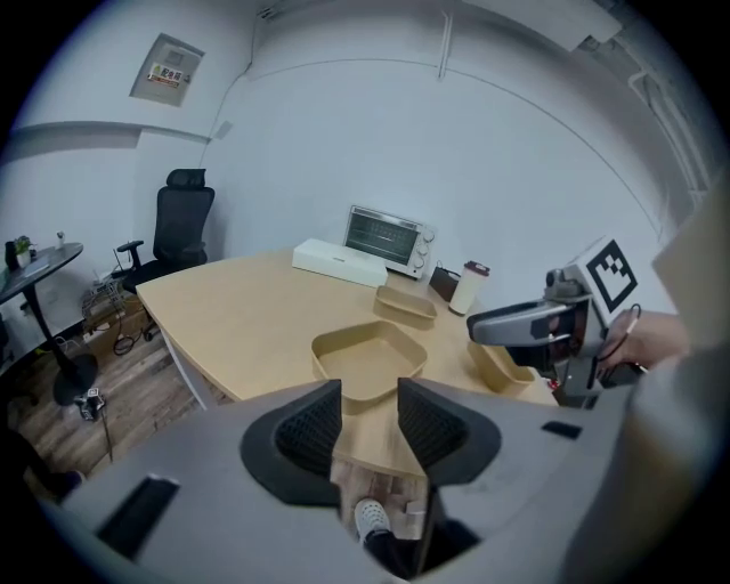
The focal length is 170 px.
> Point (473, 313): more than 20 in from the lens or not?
Yes
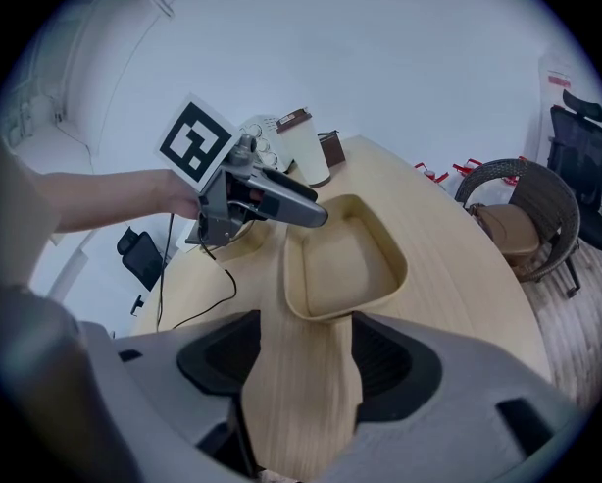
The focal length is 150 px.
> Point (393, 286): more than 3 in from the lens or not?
Yes
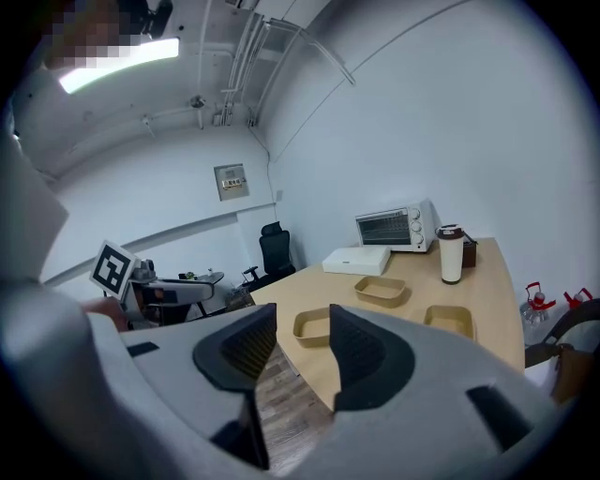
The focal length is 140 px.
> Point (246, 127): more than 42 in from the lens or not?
Yes
